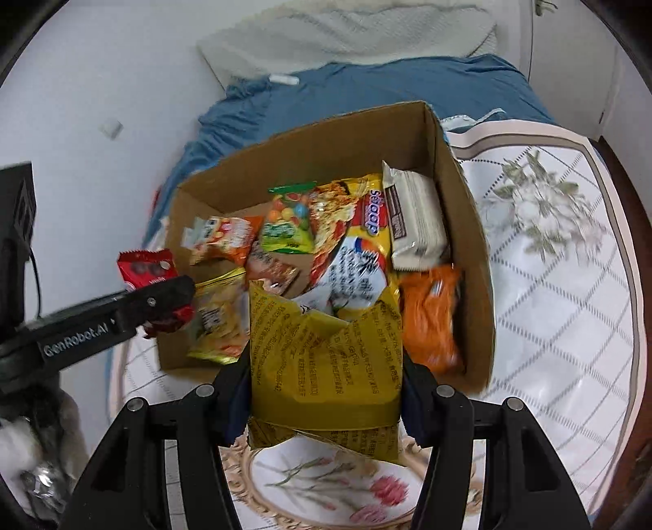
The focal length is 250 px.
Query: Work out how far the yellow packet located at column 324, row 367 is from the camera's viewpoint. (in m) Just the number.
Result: 0.094
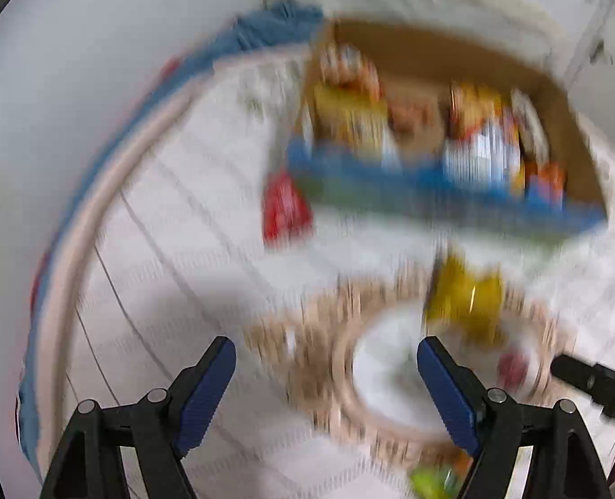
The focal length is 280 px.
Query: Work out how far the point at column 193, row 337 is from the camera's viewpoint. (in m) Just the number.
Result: 0.210
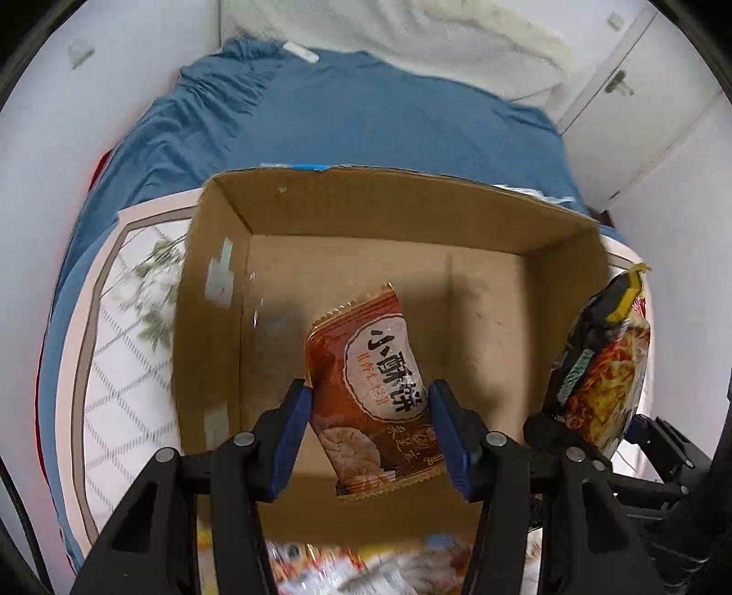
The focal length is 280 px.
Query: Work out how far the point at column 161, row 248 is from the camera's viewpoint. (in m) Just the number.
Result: 0.239
